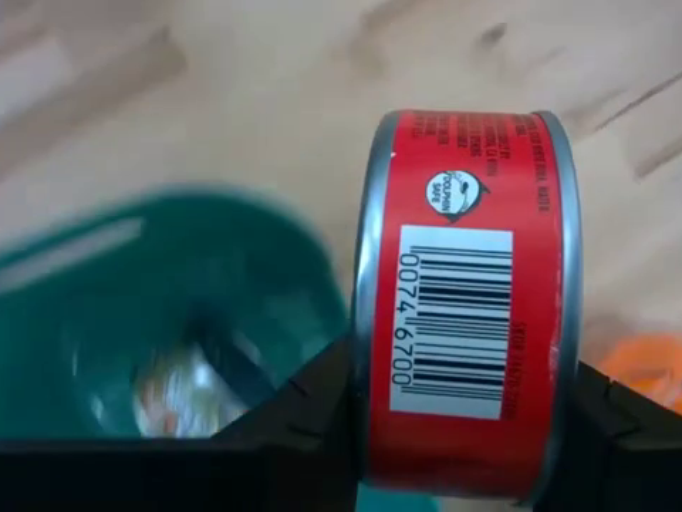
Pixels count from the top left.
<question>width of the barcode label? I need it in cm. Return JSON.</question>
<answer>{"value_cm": 1.6}</answer>
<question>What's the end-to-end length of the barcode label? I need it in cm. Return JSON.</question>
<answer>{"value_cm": 2.8}</answer>
